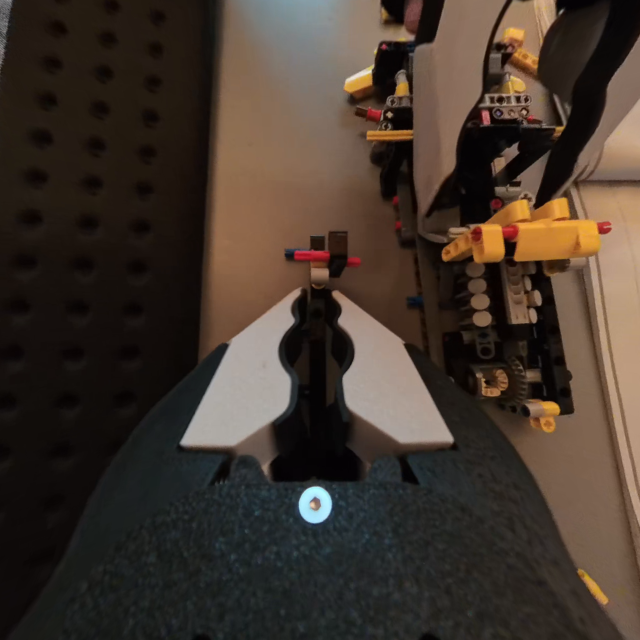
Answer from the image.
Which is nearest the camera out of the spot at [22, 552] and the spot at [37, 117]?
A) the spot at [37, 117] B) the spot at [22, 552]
B) the spot at [22, 552]
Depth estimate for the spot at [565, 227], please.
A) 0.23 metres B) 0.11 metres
B) 0.11 metres
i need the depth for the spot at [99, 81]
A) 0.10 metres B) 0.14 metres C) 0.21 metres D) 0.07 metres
B) 0.14 metres
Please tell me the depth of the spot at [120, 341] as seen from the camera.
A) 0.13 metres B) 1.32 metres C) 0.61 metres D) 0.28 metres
A) 0.13 metres
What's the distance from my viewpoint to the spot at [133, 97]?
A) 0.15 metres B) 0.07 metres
A) 0.15 metres
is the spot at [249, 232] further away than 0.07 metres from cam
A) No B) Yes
B) Yes
